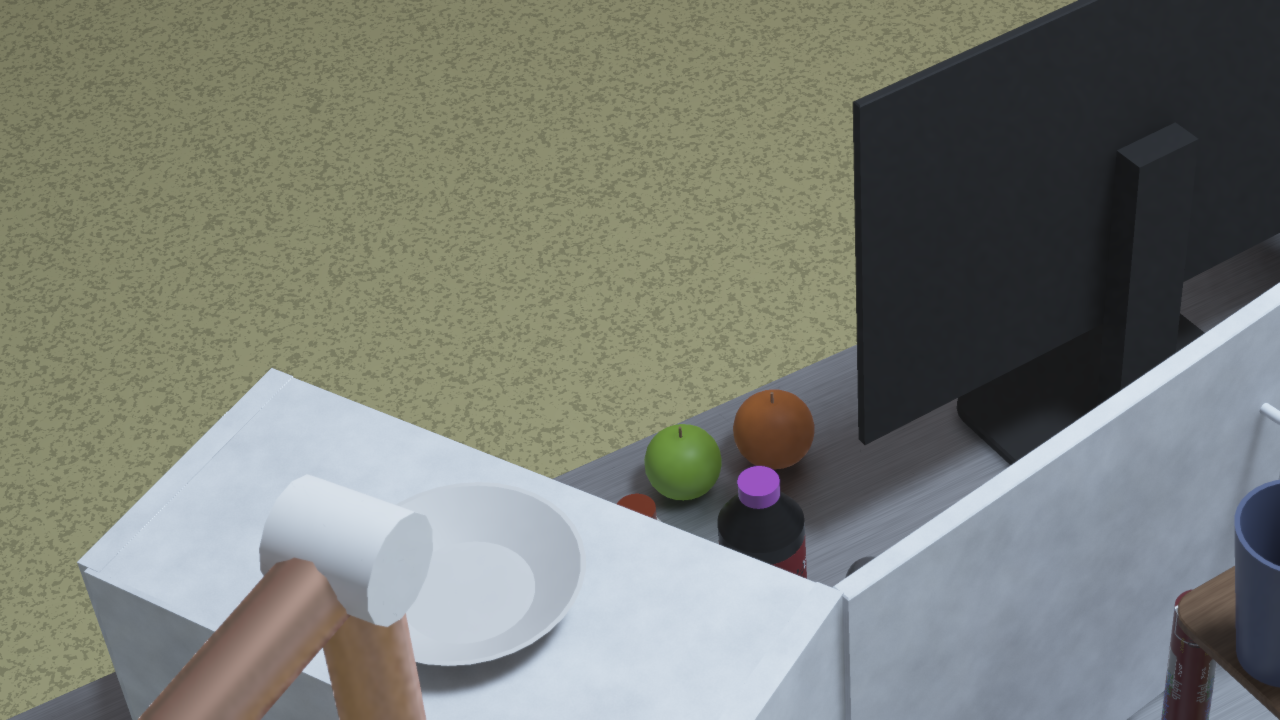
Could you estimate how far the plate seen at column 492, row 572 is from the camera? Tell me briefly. 4.5 feet from the camera.
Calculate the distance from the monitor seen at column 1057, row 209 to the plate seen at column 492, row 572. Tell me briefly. Estimated: 1.8 feet.
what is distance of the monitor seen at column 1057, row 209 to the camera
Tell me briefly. Roughly 5.6 feet.
